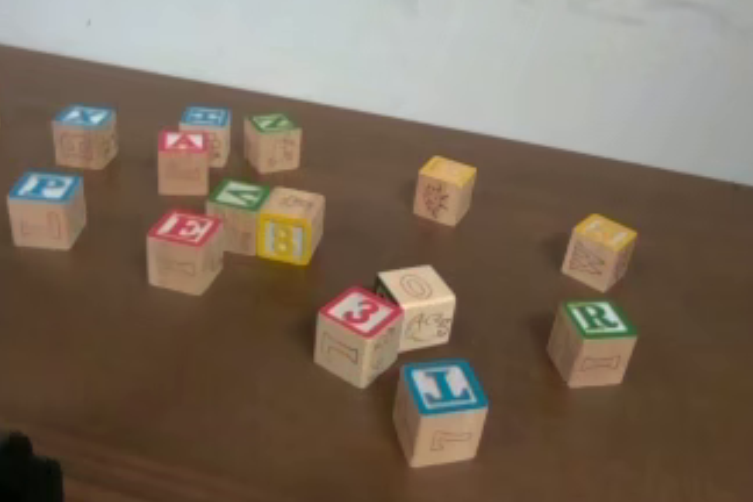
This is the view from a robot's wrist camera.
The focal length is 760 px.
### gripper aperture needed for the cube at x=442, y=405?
About 3.9 centimeters

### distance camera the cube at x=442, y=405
About 30.5 centimeters

